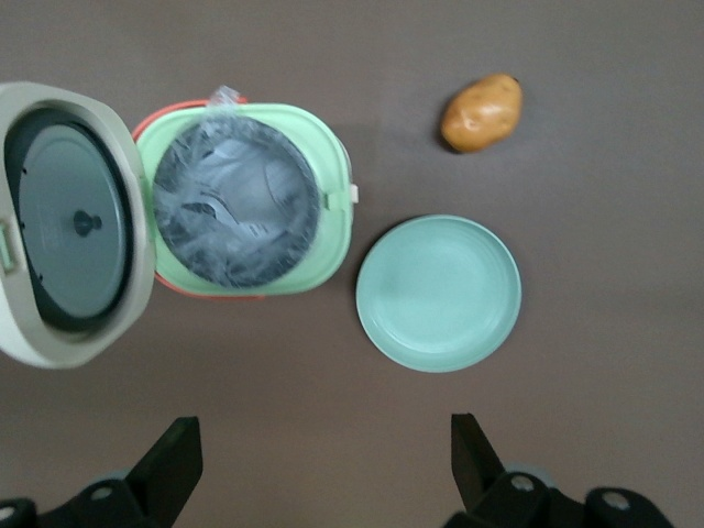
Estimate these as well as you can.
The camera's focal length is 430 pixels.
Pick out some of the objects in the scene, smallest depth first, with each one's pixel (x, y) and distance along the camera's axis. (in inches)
1. brown potato: [487, 111]; 17.0 in
2. light green plate: [435, 293]; 21.0 in

